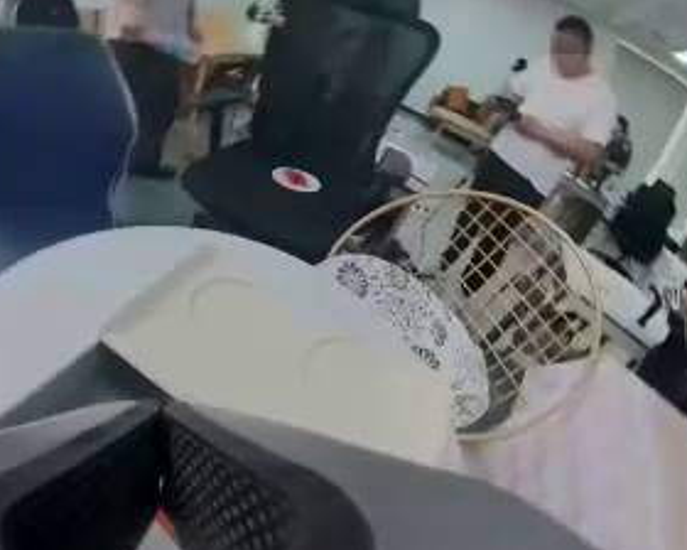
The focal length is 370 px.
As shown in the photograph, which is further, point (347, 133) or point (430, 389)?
point (347, 133)

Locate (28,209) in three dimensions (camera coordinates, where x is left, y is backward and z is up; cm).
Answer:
(69.1, -61.5, 13.6)

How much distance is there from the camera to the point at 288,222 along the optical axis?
3.167 feet

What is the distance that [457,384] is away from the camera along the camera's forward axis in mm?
731

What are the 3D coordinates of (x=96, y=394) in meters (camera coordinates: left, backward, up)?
(0.177, -0.236, -0.099)

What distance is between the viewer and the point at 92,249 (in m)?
0.353

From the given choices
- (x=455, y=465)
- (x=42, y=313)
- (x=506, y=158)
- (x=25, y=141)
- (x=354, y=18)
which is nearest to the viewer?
(x=42, y=313)

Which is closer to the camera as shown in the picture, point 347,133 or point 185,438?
point 185,438

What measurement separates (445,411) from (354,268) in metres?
0.554

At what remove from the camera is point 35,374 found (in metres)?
0.229

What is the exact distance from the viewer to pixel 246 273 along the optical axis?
0.324 metres

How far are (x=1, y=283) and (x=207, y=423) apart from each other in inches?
13.37

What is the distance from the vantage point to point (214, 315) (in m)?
0.275

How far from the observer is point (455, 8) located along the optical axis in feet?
14.702

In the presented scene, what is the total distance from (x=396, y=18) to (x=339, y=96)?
0.304 m

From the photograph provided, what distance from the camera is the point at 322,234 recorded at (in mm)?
980

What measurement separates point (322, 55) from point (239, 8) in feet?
11.061

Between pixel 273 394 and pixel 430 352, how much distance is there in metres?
0.594

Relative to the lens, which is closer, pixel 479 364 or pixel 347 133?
pixel 479 364

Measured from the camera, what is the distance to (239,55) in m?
2.940

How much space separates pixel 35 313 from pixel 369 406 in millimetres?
302

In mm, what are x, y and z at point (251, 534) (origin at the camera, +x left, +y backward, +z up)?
(15, -73, -56)

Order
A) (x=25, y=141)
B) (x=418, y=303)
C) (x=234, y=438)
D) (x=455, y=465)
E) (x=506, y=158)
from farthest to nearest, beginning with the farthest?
(x=506, y=158)
(x=418, y=303)
(x=25, y=141)
(x=455, y=465)
(x=234, y=438)
